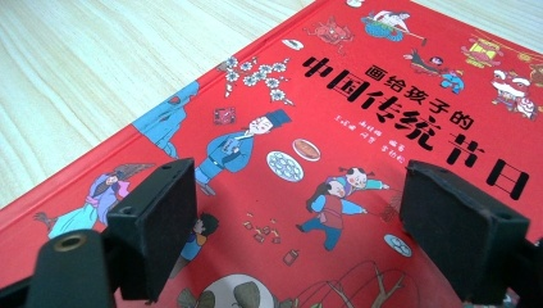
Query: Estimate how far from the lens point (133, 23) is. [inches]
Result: Roughly 7.1 inches
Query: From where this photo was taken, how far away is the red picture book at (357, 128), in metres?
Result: Roughly 0.123 metres
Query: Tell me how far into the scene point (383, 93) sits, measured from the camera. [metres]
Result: Roughly 0.134 metres
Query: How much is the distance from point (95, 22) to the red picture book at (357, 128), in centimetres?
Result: Roughly 18.2 centimetres
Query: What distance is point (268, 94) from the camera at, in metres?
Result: Roughly 0.134 metres
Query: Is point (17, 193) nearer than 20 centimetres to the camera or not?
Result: Yes
